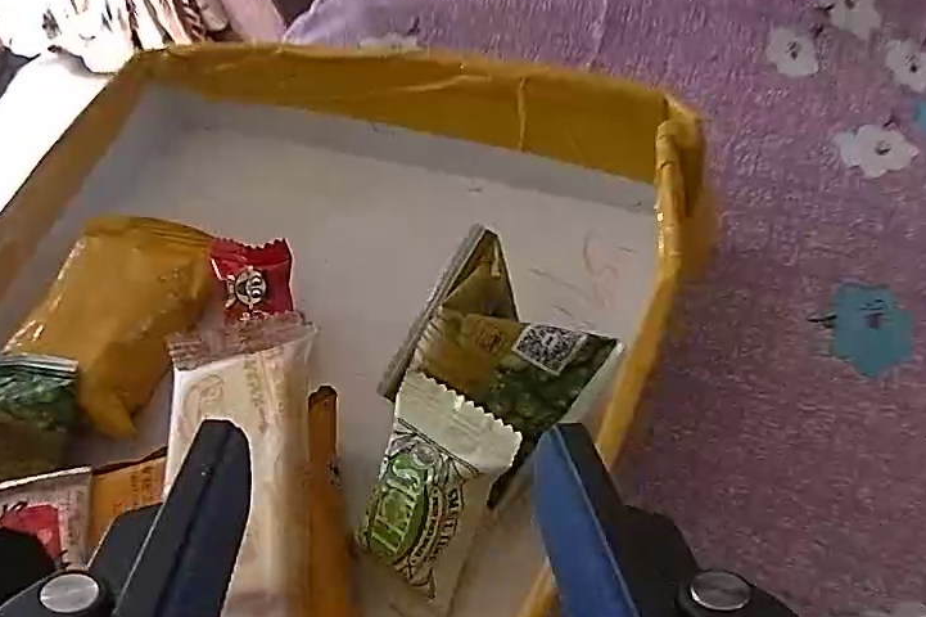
For my lab report, what is the width of the pale cream cracker packet at pixel (x=447, y=453)?
Options: 54 mm | 228 mm | 111 mm | 27 mm
-> 27 mm
Tell me the distance from the viewpoint to the pale cream cracker packet at pixel (x=447, y=453).
Options: 167 mm | 113 mm
-> 167 mm
